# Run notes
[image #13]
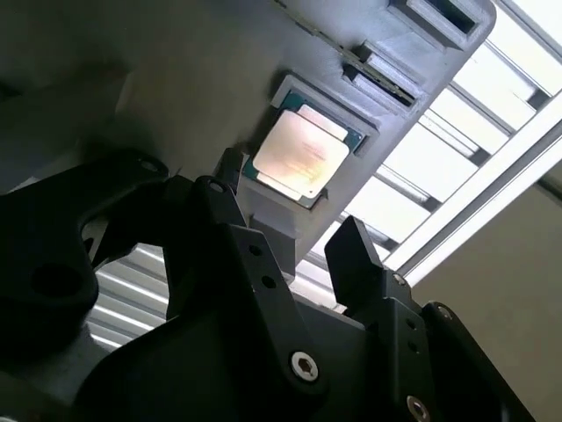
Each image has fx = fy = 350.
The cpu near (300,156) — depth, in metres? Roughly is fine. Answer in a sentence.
Looking through the camera, the cpu near (300,156) is about 0.19 meters away.

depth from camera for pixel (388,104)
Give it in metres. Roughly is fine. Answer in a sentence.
Judging by eye, pixel (388,104) is 0.16 meters from the camera.

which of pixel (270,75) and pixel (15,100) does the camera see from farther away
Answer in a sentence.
Of pixel (270,75) and pixel (15,100), the more remote from the camera is pixel (270,75).

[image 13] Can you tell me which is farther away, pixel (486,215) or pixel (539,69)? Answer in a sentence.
Out of pixel (486,215) and pixel (539,69), the one further from the camera is pixel (486,215).

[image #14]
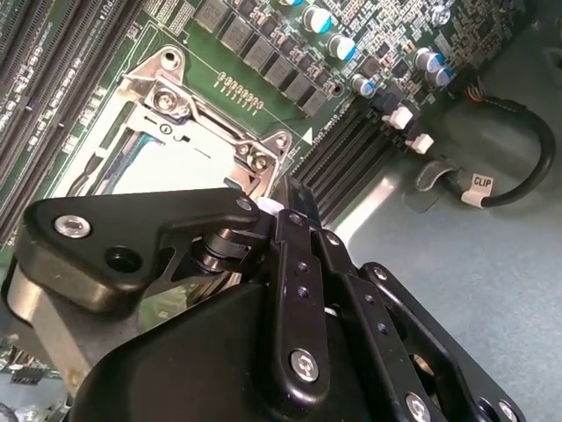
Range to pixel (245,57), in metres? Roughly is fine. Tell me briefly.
The camera sees pixel (245,57) at a depth of 0.13 meters.

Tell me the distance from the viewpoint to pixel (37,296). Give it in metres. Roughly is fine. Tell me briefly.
The range from the camera to pixel (37,296) is 0.06 meters.

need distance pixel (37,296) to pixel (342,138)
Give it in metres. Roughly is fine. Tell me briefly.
From pixel (37,296) to pixel (342,138) it is 0.13 meters.

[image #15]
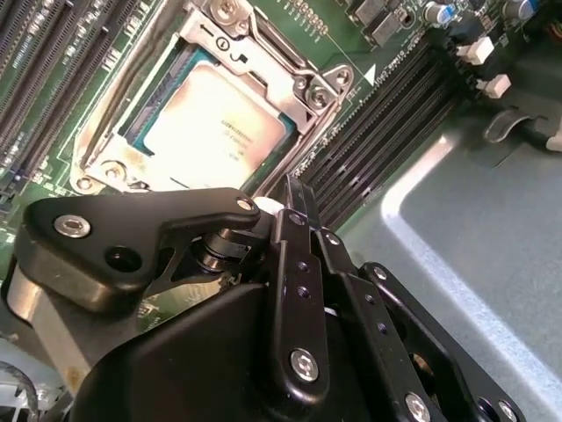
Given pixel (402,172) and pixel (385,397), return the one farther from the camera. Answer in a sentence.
Of pixel (402,172) and pixel (385,397), the one farther from the camera is pixel (402,172).

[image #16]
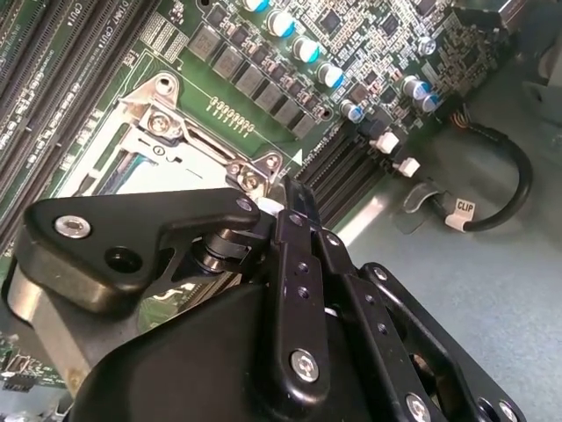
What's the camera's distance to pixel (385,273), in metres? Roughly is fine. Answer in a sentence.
The distance from the camera to pixel (385,273) comes out to 0.12 meters.

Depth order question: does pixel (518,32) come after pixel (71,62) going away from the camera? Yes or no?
Yes

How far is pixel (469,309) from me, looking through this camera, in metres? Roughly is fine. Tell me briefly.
Pixel (469,309) appears at a camera distance of 0.14 meters.

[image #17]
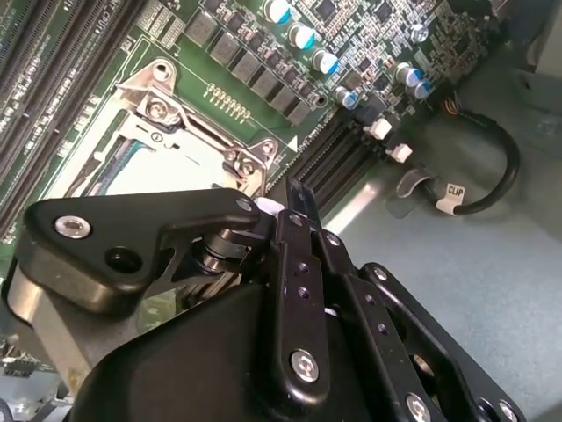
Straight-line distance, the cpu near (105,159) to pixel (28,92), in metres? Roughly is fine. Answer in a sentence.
A string stretched from the cpu near (105,159) to pixel (28,92) would measure 0.03 meters.

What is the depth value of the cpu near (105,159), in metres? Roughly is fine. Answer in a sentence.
The cpu near (105,159) has a depth from the camera of 0.14 meters.

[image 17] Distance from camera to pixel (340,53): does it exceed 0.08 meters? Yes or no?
Yes

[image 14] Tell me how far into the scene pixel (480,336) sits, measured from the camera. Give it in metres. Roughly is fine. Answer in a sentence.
The estimated depth of pixel (480,336) from the camera is 0.13 meters.

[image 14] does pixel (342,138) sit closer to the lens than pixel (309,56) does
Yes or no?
No

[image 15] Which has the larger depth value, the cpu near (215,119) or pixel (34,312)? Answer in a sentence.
When the cpu near (215,119) and pixel (34,312) are compared by camera distance, the farther is the cpu near (215,119).

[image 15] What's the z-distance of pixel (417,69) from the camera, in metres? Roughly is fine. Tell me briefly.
The range from the camera to pixel (417,69) is 0.14 meters.

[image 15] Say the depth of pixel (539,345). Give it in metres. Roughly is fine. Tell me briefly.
From the lens, pixel (539,345) is about 0.11 meters away.

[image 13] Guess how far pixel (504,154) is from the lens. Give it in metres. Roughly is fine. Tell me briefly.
Along the camera's viewing axis, pixel (504,154) is 0.21 meters out.

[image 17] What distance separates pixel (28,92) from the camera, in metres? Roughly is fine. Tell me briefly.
Along the camera's viewing axis, pixel (28,92) is 0.12 meters out.

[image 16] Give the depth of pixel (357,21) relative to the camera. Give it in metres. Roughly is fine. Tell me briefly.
The z-distance from the camera to pixel (357,21) is 0.14 meters.

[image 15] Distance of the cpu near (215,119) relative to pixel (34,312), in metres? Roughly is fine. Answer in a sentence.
The distance separating pixel (34,312) and the cpu near (215,119) is roughly 0.08 meters.

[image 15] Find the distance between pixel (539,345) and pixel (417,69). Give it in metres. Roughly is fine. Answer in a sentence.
The segment joining pixel (539,345) and pixel (417,69) has a length of 0.11 meters.

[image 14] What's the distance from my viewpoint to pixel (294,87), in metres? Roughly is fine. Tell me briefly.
In camera coordinates, pixel (294,87) has a depth of 0.14 meters.

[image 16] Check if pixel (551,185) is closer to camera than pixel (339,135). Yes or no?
Yes

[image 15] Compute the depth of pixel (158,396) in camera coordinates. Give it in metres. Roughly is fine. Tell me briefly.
Along the camera's viewing axis, pixel (158,396) is 0.05 meters out.

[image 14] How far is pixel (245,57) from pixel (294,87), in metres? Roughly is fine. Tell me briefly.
The distance from pixel (245,57) to pixel (294,87) is 0.02 meters.

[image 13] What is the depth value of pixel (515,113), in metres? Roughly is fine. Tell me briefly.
Measured from the camera, pixel (515,113) is 0.19 meters away.

